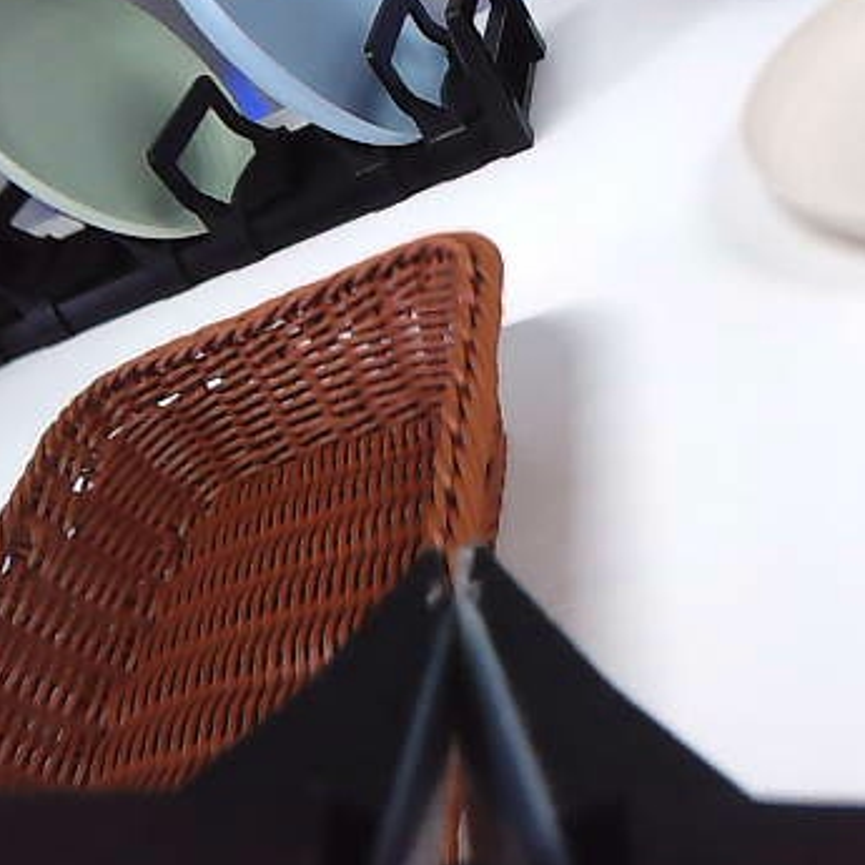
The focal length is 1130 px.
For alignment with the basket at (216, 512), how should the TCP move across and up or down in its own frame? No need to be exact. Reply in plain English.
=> Move the gripper 9 cm to the left and 14 cm down.
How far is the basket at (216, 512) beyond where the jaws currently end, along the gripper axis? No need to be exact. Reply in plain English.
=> Still 26 cm.
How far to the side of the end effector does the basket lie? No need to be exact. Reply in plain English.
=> From here, 9 cm to the left.
